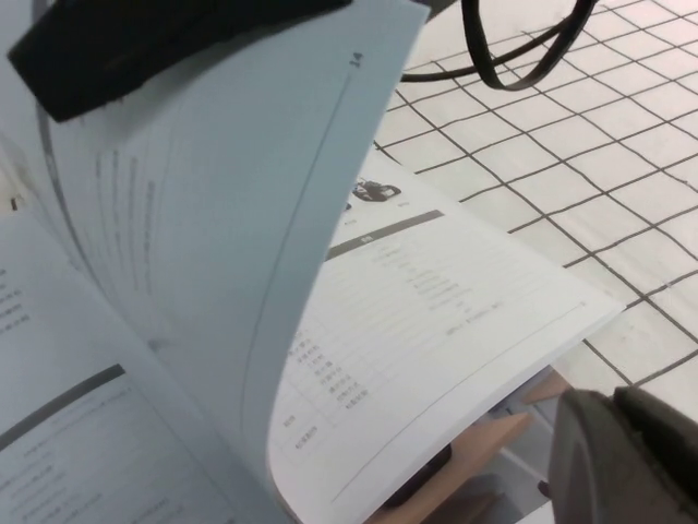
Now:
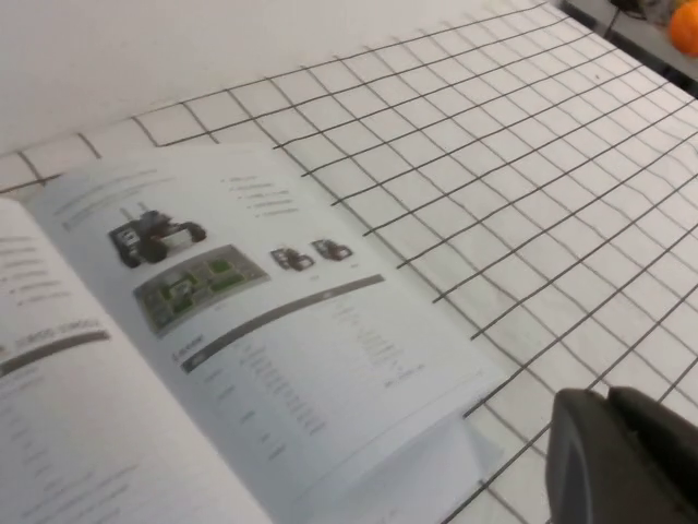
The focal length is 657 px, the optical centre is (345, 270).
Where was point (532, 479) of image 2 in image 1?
out of view
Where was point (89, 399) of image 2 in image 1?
[110, 429]
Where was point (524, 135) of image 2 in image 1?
out of view
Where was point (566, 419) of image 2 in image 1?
on the gripper
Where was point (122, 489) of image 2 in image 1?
out of view
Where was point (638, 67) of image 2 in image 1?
out of view
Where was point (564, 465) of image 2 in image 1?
on the gripper
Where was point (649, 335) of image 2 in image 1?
out of view
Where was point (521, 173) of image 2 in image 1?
out of view
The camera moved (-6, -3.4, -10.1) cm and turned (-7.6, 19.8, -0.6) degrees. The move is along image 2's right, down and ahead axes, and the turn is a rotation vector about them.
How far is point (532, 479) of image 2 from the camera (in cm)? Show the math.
Same point in image 1: out of view, so can't triangulate
Estimated depth ~ 42.9 cm
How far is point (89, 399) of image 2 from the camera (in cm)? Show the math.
Same point in image 1: (110, 429)
Lens distortion: small
Corrected for the turn = (110, 429) rotated by (7.6, -19.8, 0.6) degrees = (-187, 358)
Disparity in x = -187 - 89 = -276 px
Pixels from centre = -187 - 345 = -532 px
Depth = (focal length * move right - pixels from centre * move ahead) / disparity = (657 * (-6) - (-532) * (-10.1)) / (-276) = (-3942 - 5373.2) / (-276) = -9315.2 / (-276) = 33.8 cm
